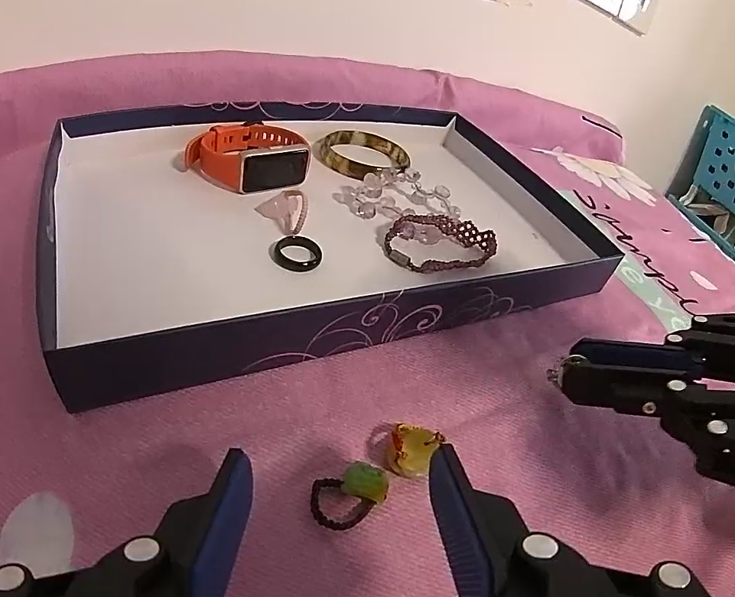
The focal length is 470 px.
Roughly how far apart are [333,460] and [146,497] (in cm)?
6.2

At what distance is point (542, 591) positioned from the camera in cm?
6.4

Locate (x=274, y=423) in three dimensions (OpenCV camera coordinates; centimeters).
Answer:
(-3.2, 4.2, 15.3)

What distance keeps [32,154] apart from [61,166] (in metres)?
0.057

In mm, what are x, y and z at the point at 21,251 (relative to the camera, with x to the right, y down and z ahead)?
(-162, -26, 178)

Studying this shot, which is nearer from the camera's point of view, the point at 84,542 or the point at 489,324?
the point at 84,542

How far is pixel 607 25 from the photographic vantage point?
472 mm

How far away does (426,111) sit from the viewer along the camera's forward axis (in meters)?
0.349

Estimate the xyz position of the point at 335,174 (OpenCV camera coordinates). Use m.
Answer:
(-0.020, -0.078, 0.289)

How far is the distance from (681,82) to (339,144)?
0.680 metres

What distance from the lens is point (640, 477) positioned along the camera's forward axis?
0.174 metres

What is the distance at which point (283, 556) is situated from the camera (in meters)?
0.119

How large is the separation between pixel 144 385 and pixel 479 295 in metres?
0.139

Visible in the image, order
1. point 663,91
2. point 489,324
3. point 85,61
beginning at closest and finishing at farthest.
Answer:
point 489,324 < point 85,61 < point 663,91

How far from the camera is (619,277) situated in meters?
0.303

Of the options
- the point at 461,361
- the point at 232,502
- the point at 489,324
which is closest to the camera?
the point at 232,502

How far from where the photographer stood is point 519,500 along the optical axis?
15.4 centimetres

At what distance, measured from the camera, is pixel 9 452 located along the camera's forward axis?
113 millimetres

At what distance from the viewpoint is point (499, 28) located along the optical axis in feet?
1.390

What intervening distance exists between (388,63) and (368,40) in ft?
0.106

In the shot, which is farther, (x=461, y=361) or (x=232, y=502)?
(x=461, y=361)

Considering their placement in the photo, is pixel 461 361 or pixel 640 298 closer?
pixel 461 361

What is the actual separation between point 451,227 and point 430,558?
18.2cm
